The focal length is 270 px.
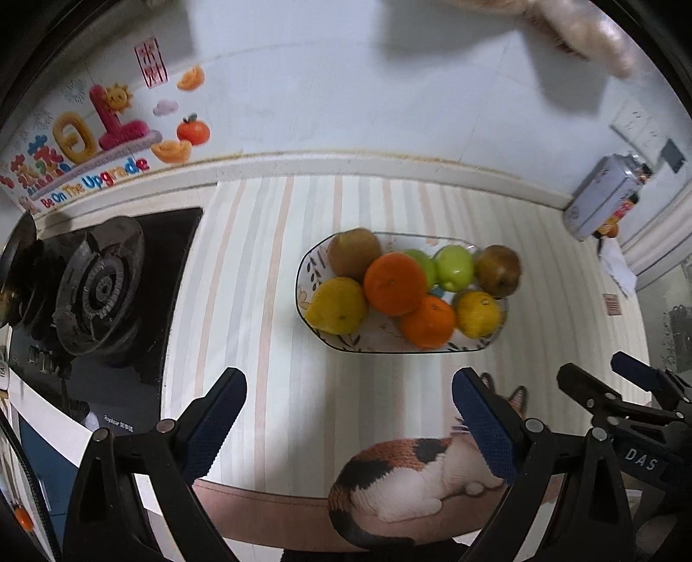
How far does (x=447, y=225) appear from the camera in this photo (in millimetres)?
392

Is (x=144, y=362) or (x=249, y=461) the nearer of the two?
(x=249, y=461)

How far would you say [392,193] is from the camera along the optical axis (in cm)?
41.1

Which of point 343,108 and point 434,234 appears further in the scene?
point 434,234

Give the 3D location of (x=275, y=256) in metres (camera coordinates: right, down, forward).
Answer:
(-0.101, -0.053, 0.357)

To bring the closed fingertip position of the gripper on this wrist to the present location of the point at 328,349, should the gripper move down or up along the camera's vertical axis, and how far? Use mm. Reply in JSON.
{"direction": "down", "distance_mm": 31}

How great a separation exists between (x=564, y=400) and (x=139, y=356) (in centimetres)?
64.0

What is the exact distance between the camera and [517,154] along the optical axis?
0.35m

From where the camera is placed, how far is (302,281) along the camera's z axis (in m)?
0.32

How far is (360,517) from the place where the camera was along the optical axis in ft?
0.76

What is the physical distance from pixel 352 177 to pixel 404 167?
0.09 meters

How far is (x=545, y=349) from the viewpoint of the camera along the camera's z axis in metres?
0.32

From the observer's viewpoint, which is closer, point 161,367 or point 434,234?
point 161,367

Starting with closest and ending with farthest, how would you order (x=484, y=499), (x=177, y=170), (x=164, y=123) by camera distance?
1. (x=484, y=499)
2. (x=164, y=123)
3. (x=177, y=170)

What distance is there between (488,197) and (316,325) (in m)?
0.40

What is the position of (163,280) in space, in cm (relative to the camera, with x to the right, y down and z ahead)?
(-27.9, -2.0, 33.1)

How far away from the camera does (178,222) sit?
1.226 ft

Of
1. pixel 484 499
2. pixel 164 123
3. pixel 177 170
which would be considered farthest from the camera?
pixel 177 170

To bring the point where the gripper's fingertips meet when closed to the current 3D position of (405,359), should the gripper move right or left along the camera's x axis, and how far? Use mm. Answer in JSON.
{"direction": "right", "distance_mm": 69}

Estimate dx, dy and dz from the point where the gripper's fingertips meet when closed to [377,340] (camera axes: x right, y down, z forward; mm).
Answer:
(34, 19, 175)

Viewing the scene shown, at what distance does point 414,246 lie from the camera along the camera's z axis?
13.74 inches

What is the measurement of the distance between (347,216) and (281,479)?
0.37 meters

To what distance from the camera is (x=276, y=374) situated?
0.30 meters

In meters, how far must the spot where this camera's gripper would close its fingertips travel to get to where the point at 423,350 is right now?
0.19

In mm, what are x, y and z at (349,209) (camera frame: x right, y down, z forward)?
(2, -130, 394)

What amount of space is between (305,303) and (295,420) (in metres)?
0.14

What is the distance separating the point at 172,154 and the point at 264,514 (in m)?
0.57
